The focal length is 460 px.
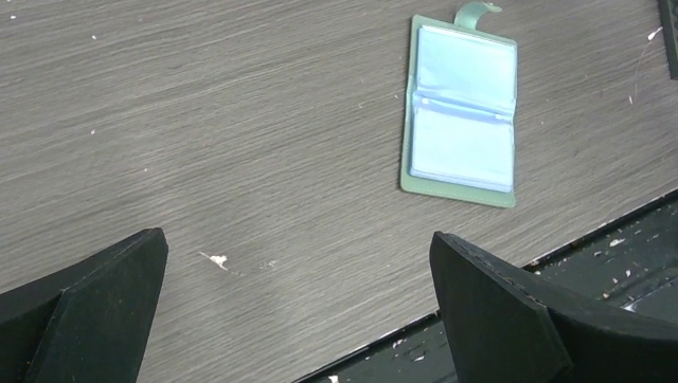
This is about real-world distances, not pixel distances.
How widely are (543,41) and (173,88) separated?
0.346m

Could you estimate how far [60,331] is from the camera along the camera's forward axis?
8.2 cm

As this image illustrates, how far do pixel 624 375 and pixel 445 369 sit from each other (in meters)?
0.319

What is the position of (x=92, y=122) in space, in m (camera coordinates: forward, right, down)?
(0.311, -0.175, -0.049)

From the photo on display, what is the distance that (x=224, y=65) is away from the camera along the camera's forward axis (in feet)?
1.142

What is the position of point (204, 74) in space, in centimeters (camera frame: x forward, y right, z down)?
(34.2, -10.3, -9.0)

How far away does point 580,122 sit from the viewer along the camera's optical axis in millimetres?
444

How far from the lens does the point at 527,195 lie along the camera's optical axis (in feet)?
1.349

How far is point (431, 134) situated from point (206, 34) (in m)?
0.199

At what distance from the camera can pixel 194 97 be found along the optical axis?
0.336m

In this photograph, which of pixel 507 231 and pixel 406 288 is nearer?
pixel 406 288

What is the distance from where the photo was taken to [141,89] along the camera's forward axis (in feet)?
1.067

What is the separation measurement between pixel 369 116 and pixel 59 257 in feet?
0.822

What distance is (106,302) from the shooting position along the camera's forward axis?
101mm

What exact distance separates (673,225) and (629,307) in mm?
100

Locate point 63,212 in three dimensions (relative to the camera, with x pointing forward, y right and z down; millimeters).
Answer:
(296, -187, 14)

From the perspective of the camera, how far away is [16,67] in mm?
302

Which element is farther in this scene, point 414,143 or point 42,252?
point 414,143

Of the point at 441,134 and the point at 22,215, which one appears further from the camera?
the point at 441,134

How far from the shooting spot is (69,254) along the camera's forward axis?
293 mm

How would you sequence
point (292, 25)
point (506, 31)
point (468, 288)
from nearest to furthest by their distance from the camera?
point (468, 288)
point (292, 25)
point (506, 31)

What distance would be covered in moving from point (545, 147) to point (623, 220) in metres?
0.105

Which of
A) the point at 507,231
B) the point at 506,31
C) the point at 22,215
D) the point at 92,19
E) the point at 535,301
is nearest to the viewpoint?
the point at 535,301
